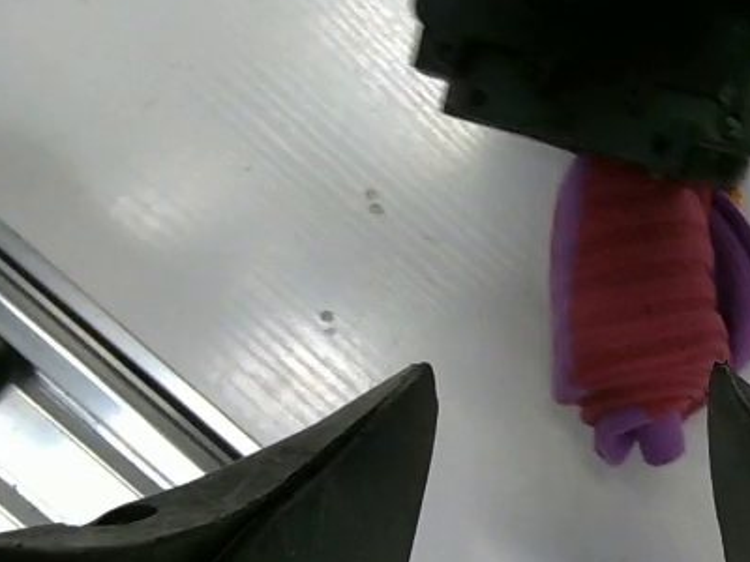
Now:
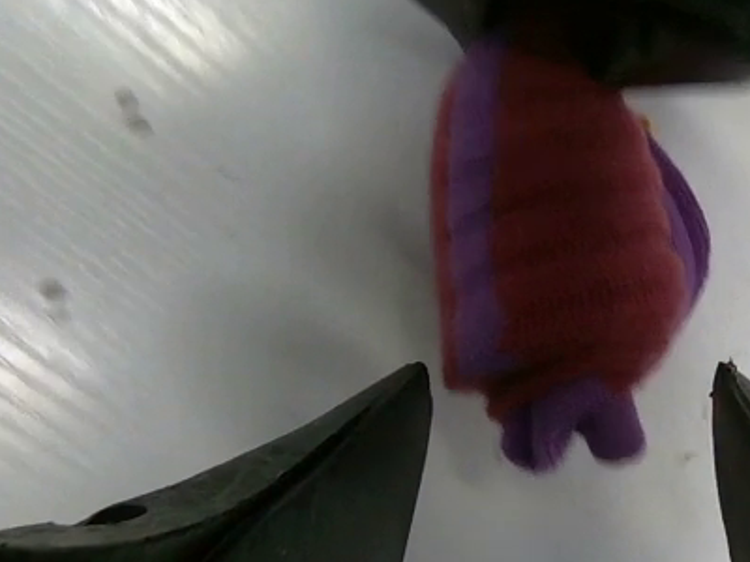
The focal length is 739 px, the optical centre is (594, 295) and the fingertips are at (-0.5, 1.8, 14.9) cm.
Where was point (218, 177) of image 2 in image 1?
[424, 242]
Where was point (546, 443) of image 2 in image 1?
[608, 450]
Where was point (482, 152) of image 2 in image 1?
[571, 245]
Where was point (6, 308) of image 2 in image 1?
[300, 323]
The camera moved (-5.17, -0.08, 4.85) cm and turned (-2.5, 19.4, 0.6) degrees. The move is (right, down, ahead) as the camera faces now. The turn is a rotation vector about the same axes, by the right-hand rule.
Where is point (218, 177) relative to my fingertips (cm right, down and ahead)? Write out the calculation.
Match in image 1: (424, 242)
Lens distortion: small
Corrected for the turn = (424, 242) rotated by (2.5, -19.4, -0.6) degrees = (123, 202)
Shift in x = 123 - 218 = -95 px
Pixels from centre = 123 - 594 = -471 px
Depth = (focal length * move right - pixels from centre * move ahead) / shift = (739 * (-5.17) - (-471) * 4.85) / (-95) = (-3820.63 - (-2284.35)) / (-95) = -1536.28 / (-95) = 16.2 cm
Right of the camera = (x - centre x) * depth / focal length = (218 - 594) * 16.2 / 739 = -8.2 cm
Down from the camera = (y - centre y) * depth / focal length = (177 - 295) * 16.2 / 739 = -2.6 cm
Offset = (right, down, depth) - fingertips = (-8.2, -2.6, 16.2) - (-0.5, 1.8, 14.9) = (-7.7, -4.4, 1.3) cm
If I closed now, would that point be between the fingertips? no
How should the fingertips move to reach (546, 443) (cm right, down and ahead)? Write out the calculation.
Match in image 1: (608, 450)
Lens distortion: small
Corrected for the turn = (608, 450) rotated by (2.5, -19.4, -0.6) degrees = (352, 425)
Shift in x = 352 - 546 = -194 px
Pixels from centre = 352 - 594 = -242 px
Depth = (focal length * move right - pixels from centre * move ahead) / shift = (739 * (-5.17) - (-242) * 4.85) / (-194) = (-3820.63 - (-1173.7)) / (-194) = -2646.93 / (-194) = 13.6 cm
Right of the camera = (x - centre x) * depth / focal length = (546 - 594) * 13.6 / 739 = -0.9 cm
Down from the camera = (y - centre y) * depth / focal length = (443 - 295) * 13.6 / 739 = 2.7 cm
Offset = (right, down, depth) - fingertips = (-0.9, 2.7, 13.6) - (-0.5, 1.8, 14.9) = (-0.4, 0.9, -1.3) cm
If I closed now, would that point be between the fingertips? yes
